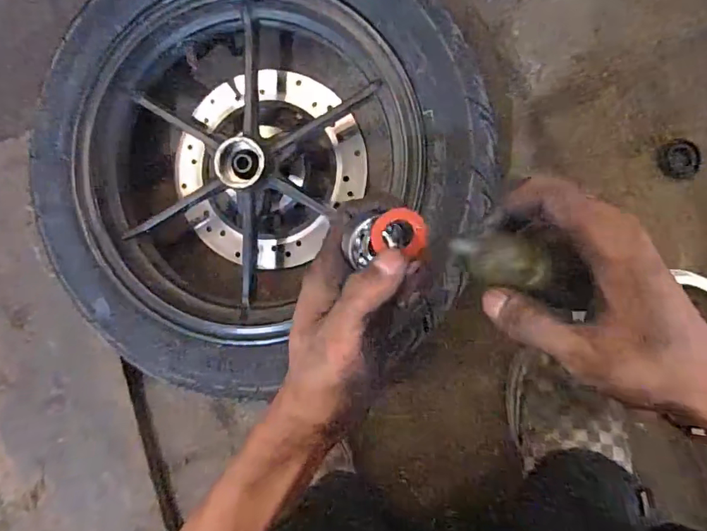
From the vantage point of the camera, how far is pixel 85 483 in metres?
0.56

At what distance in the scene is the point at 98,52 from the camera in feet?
1.34

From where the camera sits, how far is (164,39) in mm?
419

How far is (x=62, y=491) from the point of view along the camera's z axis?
21.82 inches

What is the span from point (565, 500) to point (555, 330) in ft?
0.96

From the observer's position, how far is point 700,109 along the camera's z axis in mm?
458

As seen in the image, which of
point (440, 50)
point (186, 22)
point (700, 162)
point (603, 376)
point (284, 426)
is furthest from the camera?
point (700, 162)

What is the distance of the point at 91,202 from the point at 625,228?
16.90 inches

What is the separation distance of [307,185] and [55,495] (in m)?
0.46

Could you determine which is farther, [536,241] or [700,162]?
[700,162]

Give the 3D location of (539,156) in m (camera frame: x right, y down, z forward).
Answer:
(0.184, -0.112, 0.477)

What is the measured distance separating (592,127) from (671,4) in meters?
0.14

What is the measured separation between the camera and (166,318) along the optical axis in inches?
16.89

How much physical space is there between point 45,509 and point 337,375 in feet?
1.67

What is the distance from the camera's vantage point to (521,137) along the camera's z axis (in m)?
0.48

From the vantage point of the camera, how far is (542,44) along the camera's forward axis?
18.40 inches

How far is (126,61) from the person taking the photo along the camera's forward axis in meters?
0.42

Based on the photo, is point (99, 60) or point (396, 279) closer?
point (396, 279)

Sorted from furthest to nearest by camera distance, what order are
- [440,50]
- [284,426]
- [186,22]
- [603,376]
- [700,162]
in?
[700,162]
[186,22]
[440,50]
[284,426]
[603,376]

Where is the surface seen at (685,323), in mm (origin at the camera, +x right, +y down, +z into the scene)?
(161, 26, 249)

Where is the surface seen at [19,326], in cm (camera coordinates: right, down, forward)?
(-40.3, 7.1, 55.1)

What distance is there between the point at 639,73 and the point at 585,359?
0.36 meters

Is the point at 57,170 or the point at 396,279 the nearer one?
the point at 396,279
